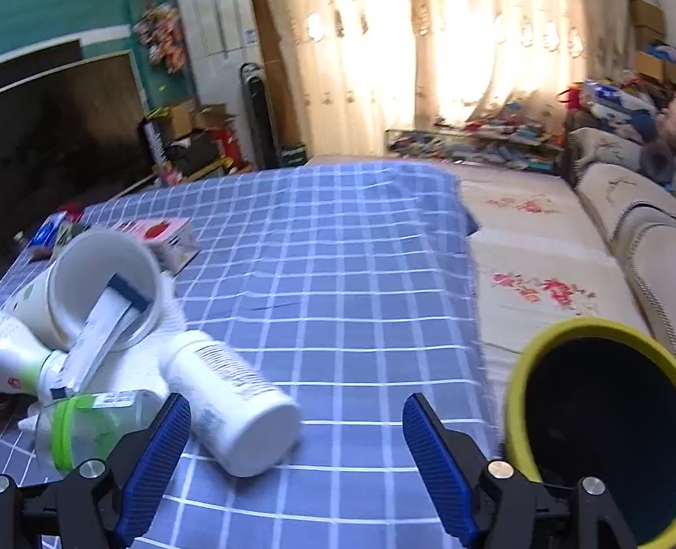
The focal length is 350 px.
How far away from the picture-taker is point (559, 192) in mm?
1767

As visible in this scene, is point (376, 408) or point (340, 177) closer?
point (376, 408)

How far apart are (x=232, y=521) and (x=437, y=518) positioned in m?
0.10

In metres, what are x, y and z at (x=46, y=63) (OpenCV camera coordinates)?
(-1.441, -1.180, 1.102)

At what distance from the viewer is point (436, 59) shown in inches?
87.45

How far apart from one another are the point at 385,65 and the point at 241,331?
8.883 feet

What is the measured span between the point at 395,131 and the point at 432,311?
2585 mm

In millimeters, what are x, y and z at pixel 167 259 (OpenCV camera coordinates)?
(-161, -17, 307)

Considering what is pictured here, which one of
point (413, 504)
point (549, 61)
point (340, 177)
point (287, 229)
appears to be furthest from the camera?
point (549, 61)

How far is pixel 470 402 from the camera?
18.5cm

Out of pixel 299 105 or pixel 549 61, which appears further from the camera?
pixel 299 105

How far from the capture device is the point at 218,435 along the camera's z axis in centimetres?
13.5

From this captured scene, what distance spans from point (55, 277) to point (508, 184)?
7.014 feet

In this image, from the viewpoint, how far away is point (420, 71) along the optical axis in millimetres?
2313

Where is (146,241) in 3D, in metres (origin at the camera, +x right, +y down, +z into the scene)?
(-0.183, -0.036, 0.304)

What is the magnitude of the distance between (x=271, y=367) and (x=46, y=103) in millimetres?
1860

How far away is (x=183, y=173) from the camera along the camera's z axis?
1.90 metres

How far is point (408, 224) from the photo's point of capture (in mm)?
352

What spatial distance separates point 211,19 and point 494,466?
279.5 cm

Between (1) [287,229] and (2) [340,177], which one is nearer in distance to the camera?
(1) [287,229]

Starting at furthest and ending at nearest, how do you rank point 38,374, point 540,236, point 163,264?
1. point 540,236
2. point 163,264
3. point 38,374

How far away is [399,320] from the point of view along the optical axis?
0.804 ft

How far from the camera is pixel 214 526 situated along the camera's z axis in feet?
0.43
